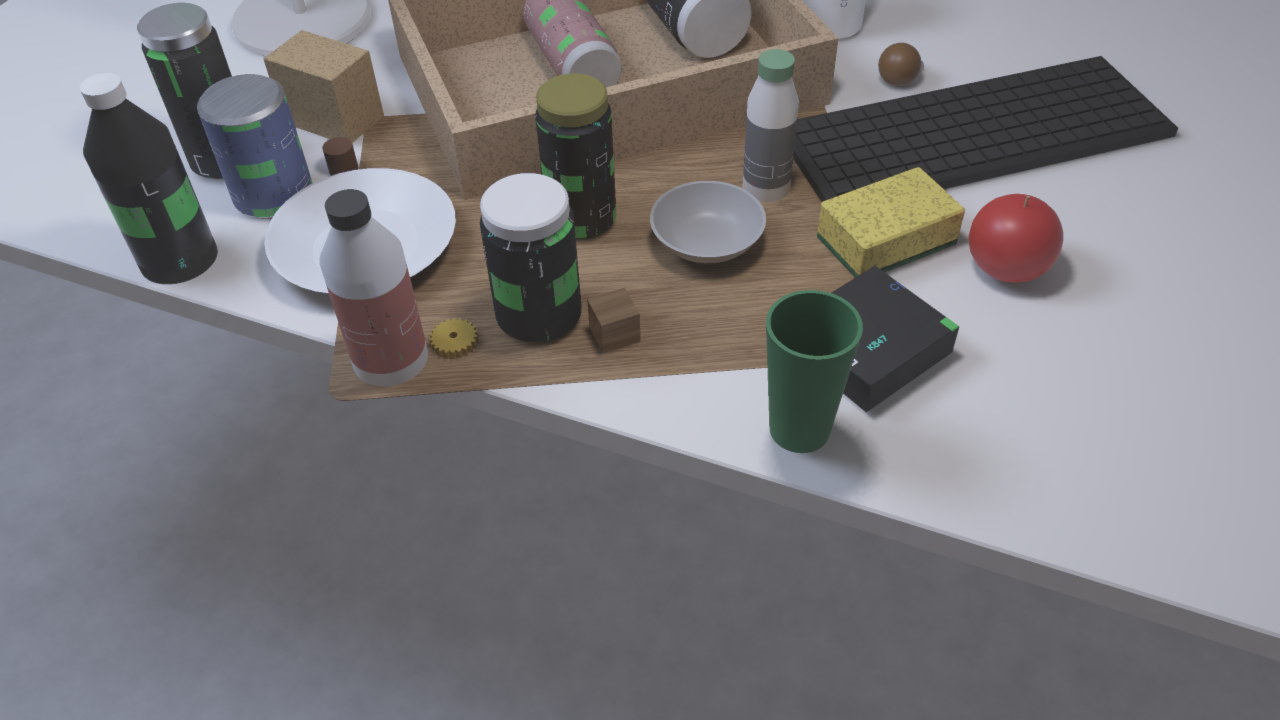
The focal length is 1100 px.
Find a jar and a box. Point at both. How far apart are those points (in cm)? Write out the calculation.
Jar: at (531, 257), depth: about 82.0 cm
Box: at (892, 337), depth: about 84.8 cm
Gap across the image: about 28.2 cm
Depth gap = 84.8 - 82.0 = 2.8 cm
Distance = sqrt(gap across the image^2 + depth gap^2) = sqrt(28.2^2 + 2.8^2) = 28.3 cm
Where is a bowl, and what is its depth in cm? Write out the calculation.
Position in the image: (707, 221)
Edges: (650, 222), (765, 222)
Size in pixels = 765 - 650 = 115 px
Real size: about 10.0 cm
Distance from the camera = focal length * real size / size in pixels = 1100 * 10.0 / 115 = 95.7 cm
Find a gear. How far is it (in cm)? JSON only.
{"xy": [453, 338], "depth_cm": 89.0}
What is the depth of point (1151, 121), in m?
1.047
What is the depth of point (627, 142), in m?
1.042
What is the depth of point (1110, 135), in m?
1.039
